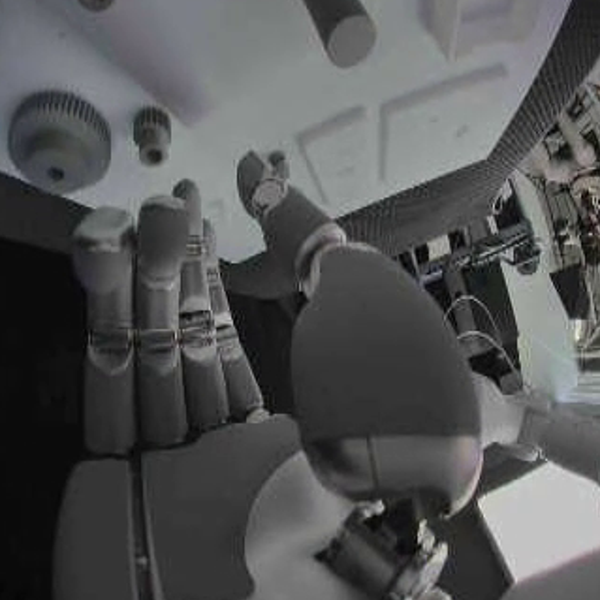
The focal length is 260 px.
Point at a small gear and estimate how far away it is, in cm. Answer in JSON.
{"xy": [155, 128], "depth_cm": 11.8}
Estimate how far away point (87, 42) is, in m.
0.076
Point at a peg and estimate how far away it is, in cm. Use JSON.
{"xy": [335, 6], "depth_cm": 5.6}
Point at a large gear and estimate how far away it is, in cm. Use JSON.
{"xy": [61, 134], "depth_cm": 9.6}
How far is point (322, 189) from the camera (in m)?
0.241
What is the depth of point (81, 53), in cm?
7.9
